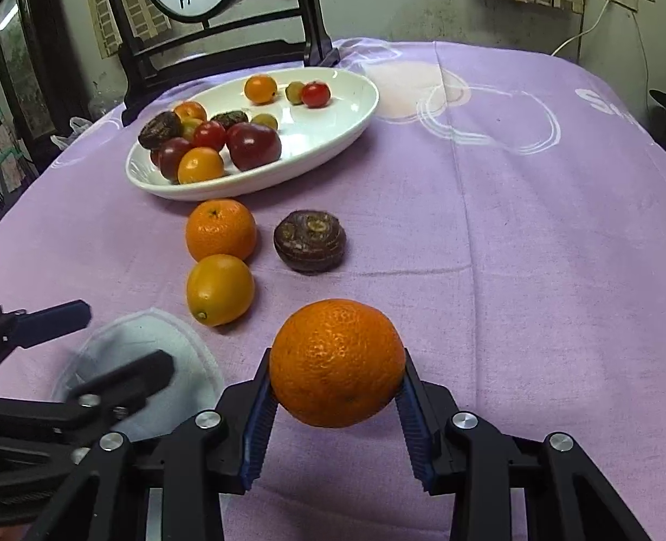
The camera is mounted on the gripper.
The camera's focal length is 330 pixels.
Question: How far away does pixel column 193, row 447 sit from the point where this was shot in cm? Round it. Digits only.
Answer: 6

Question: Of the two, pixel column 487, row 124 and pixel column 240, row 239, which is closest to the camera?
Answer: pixel column 240, row 239

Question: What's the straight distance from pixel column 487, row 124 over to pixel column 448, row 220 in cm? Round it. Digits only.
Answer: 14

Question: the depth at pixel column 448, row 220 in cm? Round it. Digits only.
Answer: 21

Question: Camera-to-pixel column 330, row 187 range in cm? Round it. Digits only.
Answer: 24

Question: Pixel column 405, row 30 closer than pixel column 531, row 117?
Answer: No.

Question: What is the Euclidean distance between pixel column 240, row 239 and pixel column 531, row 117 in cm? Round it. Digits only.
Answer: 30

